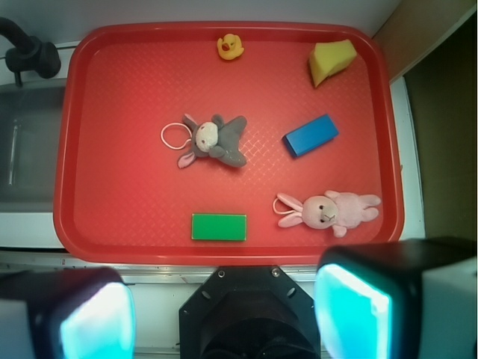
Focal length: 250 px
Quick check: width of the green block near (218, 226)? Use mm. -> 30 mm
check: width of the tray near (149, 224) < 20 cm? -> No
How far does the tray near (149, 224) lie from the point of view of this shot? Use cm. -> 28.7 cm
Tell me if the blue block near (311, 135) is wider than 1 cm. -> Yes
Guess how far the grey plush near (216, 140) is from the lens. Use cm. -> 27.1 cm
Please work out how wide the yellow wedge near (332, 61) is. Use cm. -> 4.3 cm
